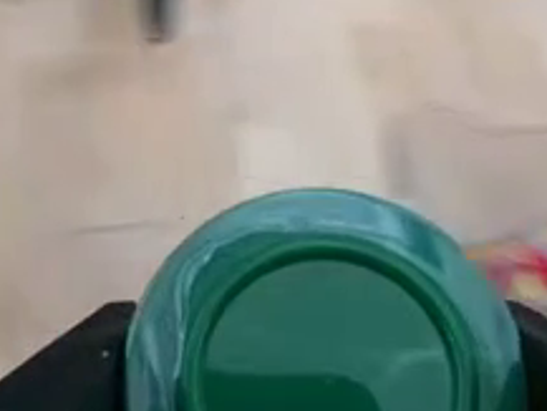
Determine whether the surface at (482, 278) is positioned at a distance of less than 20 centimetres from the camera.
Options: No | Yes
Yes
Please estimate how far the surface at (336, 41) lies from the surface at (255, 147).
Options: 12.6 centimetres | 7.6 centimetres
12.6 centimetres
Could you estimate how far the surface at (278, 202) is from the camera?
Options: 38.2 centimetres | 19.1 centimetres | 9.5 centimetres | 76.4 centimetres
9.5 centimetres
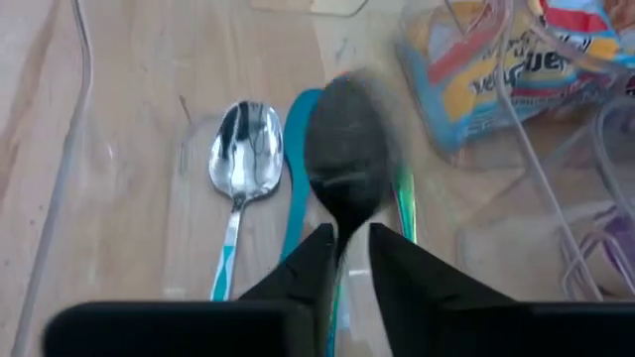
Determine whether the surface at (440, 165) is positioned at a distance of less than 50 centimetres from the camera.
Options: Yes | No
Yes
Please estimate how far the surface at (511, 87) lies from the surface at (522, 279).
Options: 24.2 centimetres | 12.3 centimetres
12.3 centimetres
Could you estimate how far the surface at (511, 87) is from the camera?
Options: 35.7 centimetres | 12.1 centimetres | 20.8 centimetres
20.8 centimetres
